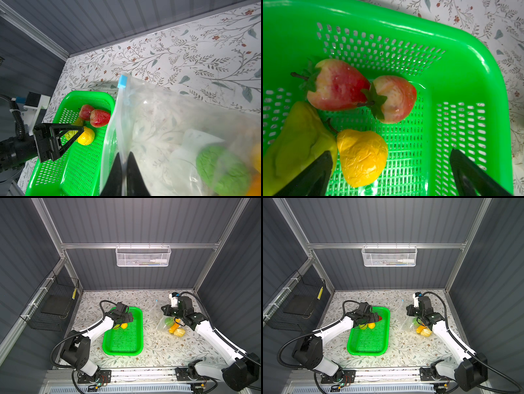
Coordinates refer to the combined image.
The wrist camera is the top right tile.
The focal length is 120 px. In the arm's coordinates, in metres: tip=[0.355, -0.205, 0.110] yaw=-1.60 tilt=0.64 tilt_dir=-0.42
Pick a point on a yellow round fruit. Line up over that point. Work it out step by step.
Yellow round fruit: at (362, 157)
Spot straight below the gripper: (378, 139)
Gap right in the picture ≈ -0.018 m
Gap up in the picture ≈ -0.014 m
Picture right, in the arm's axes = (cos(yaw), sin(yaw)) = (cos(-1.60), sin(-1.60)) = (-0.029, -1.000)
Picture up, in the arm's axes = (-sin(yaw), cos(yaw)) = (1.000, -0.029)
Move = gap right × picture right + gap up × picture up = -0.018 × (-0.029, -1.000) + (-0.014) × (1.000, -0.029) = (-0.013, 0.018) m
New position = tip + move = (0.355, -0.205) + (-0.013, 0.018) = (0.342, -0.187) m
Length of the move = √((-0.013)² + 0.018²) = 0.022 m
Lined up already (within 0.02 m)? 0.022 ≥ 0.02, so no
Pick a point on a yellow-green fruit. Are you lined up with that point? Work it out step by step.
Yellow-green fruit: at (293, 144)
Spot straight below the gripper: (378, 139)
Gap right in the picture ≈ -0.080 m
Gap up in the picture ≈ 0.006 m, after correcting for the viewing angle (in raw pixels, the point is below the landing spot)
Picture right, in the arm's axes = (cos(yaw), sin(yaw)) = (cos(-1.60), sin(-1.60)) = (-0.029, -1.000)
Picture up, in the arm's axes = (-sin(yaw), cos(yaw)) = (1.000, -0.029)
Move = gap right × picture right + gap up × picture up = -0.080 × (-0.029, -1.000) + 0.006 × (1.000, -0.029) = (0.008, 0.080) m
New position = tip + move = (0.355, -0.205) + (0.008, 0.080) = (0.363, -0.125) m
Length of the move = √(0.008² + 0.080²) = 0.080 m
Lined up (within 0.02 m)? 0.080 ≥ 0.02, so no
